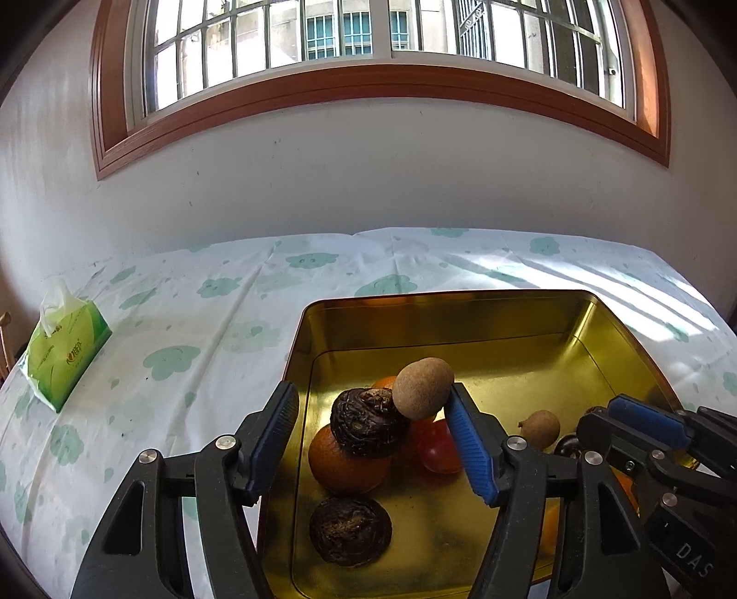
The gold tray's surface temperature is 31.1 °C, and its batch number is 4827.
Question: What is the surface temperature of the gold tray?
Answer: 31.1 °C

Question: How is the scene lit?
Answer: Daylight comes through the window and casts bright streaks of sun on the tablecloth.

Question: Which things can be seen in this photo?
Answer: A gold tray holding assorted round produce, black gripper arms with blue pads, a green tissue pack, a patterned tablecloth and a barred window.

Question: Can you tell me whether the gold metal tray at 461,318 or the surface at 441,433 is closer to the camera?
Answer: the surface at 441,433

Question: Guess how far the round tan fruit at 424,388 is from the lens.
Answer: about 0.102 metres

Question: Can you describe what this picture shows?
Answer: Black robotic grippers reach over a shiny gold tray of round produce on a white tablecloth with green cloud-like shapes, below a wood-framed window.

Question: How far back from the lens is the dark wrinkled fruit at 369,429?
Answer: about 0.110 metres

